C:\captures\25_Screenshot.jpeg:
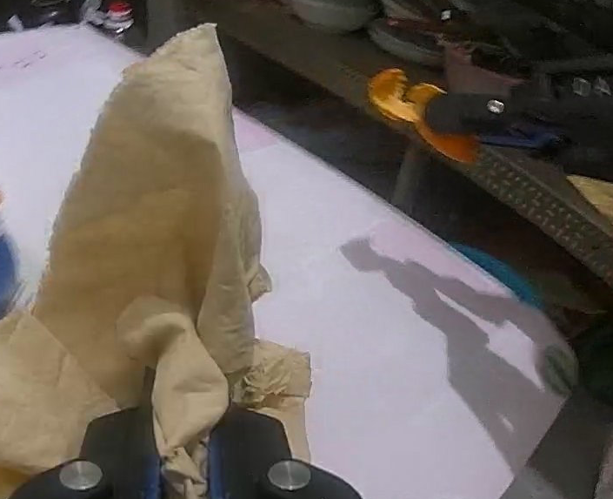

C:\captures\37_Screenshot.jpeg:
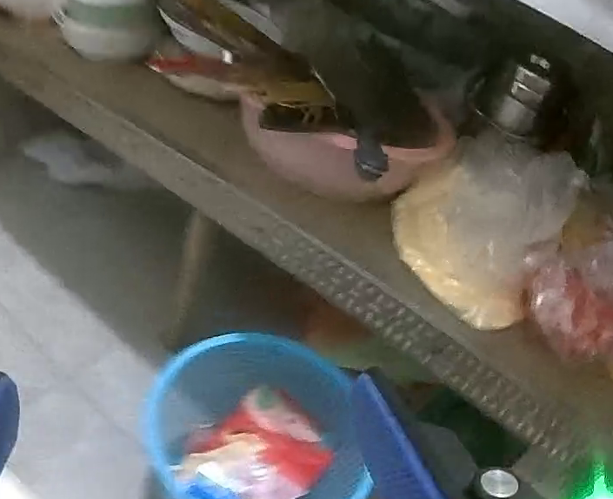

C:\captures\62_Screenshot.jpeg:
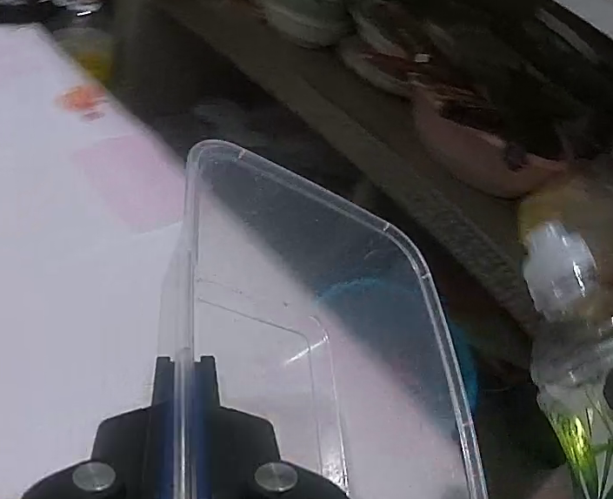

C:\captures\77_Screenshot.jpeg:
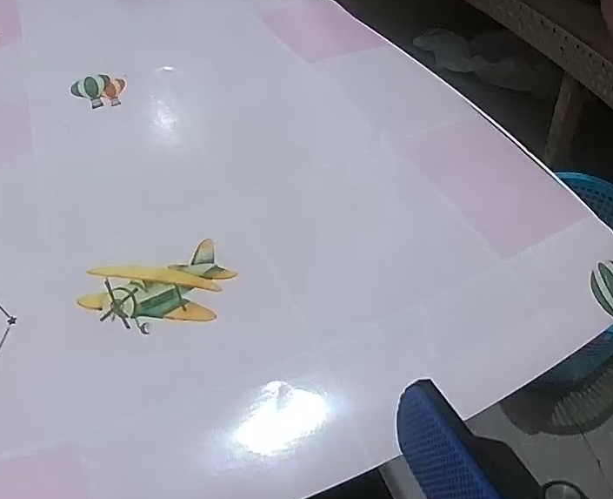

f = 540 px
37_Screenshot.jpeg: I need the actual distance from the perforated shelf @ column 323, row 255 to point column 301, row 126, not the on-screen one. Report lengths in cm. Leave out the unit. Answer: 13.8
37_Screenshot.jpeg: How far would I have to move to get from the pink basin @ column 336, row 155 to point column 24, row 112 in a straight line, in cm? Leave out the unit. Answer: 83.2
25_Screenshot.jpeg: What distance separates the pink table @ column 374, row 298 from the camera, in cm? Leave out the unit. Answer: 27.0
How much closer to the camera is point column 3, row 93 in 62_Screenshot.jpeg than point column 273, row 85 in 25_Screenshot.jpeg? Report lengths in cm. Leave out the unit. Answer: 101.4
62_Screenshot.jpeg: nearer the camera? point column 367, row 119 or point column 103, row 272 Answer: point column 103, row 272
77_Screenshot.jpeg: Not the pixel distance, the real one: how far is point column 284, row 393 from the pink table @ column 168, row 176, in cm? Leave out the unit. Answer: 14.1
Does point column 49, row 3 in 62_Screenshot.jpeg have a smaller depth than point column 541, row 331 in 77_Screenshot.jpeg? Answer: no
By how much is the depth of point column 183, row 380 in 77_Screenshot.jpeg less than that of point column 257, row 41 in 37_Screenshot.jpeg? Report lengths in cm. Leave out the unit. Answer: 38.9
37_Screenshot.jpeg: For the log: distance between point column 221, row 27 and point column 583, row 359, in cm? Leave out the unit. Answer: 52.0
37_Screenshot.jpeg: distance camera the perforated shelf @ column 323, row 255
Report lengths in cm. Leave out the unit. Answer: 55.2
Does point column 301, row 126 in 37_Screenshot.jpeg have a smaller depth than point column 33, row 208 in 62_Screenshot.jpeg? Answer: no
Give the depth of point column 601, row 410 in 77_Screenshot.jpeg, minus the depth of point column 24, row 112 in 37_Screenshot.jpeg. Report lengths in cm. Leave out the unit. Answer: -34.7
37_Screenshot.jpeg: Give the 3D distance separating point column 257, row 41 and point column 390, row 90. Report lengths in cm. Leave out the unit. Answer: 17.6
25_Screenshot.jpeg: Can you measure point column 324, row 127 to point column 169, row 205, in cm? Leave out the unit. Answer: 122.6
